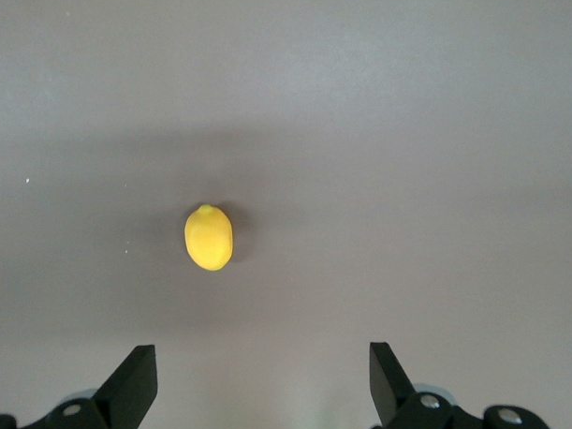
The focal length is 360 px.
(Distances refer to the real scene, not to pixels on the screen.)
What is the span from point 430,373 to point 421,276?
0.182 metres

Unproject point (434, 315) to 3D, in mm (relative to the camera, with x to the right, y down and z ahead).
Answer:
(233, 158, 563)

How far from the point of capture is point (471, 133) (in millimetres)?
480

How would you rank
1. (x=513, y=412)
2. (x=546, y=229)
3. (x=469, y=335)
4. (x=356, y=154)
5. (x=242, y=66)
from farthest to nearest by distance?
(x=469, y=335) > (x=546, y=229) > (x=356, y=154) > (x=242, y=66) > (x=513, y=412)

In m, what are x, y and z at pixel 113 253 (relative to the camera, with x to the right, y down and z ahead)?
(-0.250, 0.057, 0.524)

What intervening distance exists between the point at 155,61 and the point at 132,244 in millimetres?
252

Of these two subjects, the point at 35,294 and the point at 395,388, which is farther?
the point at 35,294

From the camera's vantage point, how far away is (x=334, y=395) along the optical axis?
1.989 feet

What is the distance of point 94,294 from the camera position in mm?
543

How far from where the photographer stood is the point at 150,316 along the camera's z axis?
55.5 centimetres

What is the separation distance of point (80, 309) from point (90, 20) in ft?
1.327

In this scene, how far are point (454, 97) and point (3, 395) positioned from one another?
83.0 cm

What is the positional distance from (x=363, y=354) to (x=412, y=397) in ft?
1.693

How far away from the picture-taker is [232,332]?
56.6 cm

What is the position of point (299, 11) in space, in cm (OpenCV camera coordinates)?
(1.6, -24.4, 43.5)

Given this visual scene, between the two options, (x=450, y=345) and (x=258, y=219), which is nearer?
(x=258, y=219)

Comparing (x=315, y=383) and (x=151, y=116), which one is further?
(x=315, y=383)

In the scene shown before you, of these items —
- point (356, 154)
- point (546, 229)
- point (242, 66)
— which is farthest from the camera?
point (546, 229)

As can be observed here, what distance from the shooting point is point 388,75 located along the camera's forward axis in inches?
18.00

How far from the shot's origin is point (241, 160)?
0.487 metres

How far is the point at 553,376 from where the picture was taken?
1.975 ft

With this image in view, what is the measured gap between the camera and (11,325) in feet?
1.824

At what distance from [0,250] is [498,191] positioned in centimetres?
71.7
